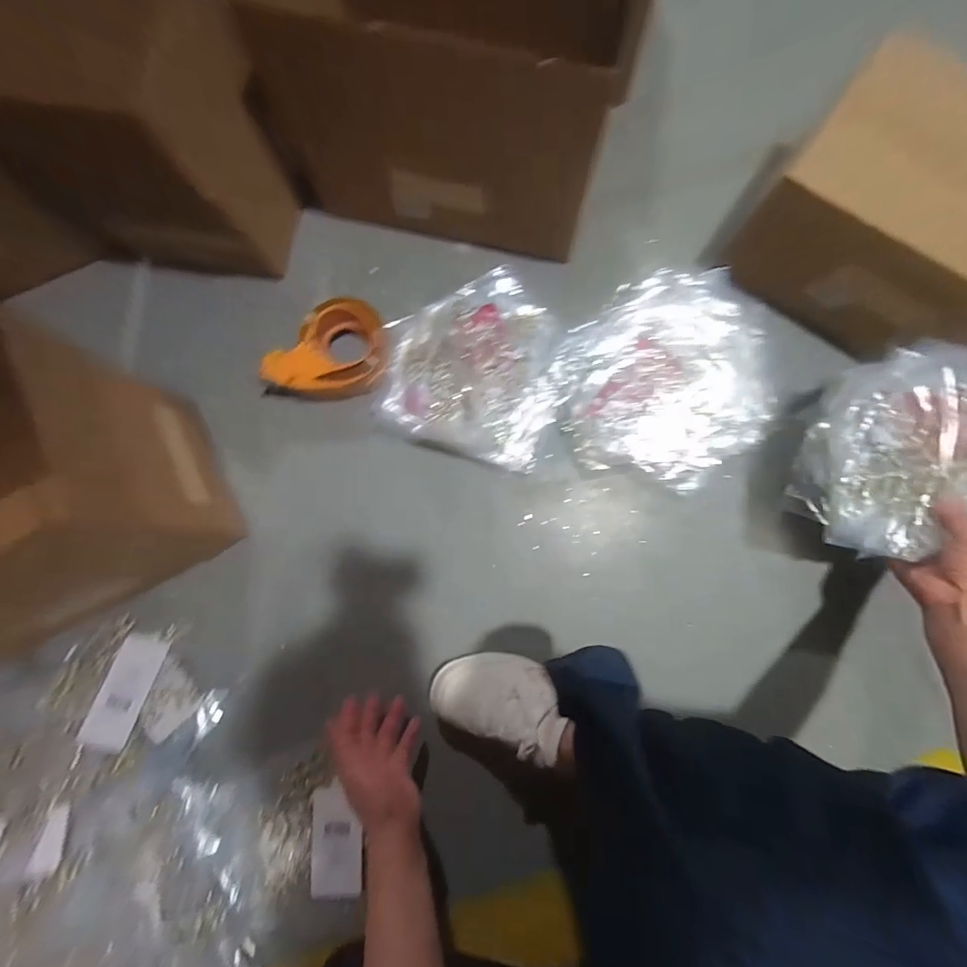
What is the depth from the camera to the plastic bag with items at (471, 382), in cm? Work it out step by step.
Opposite edges: (507, 268), (451, 452)
Real size across the view: about 24.9 cm
Size in pixels = sqrt((507 - 451)^2 + (452 - 268)^2) = 192 px
Focal length: about 460 px
Depth = focal length * real size / size in pixels = 460 * 24.9 / 192 = 59.7 cm
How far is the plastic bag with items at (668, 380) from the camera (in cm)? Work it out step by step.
Opposite edges: (675, 269), (675, 489)
Real size across the view: about 28.5 cm
Size in pixels = 489 - 269 = 220 px
Depth = focal length * real size / size in pixels = 460 * 28.5 / 220 = 59.6 cm
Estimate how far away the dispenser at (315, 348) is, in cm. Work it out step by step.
Opposite edges: (261, 360), (387, 360)
Real size across the view: about 15.9 cm
Size in pixels = 387 - 261 = 126 px
Depth = focal length * real size / size in pixels = 460 * 15.9 / 126 = 58.0 cm
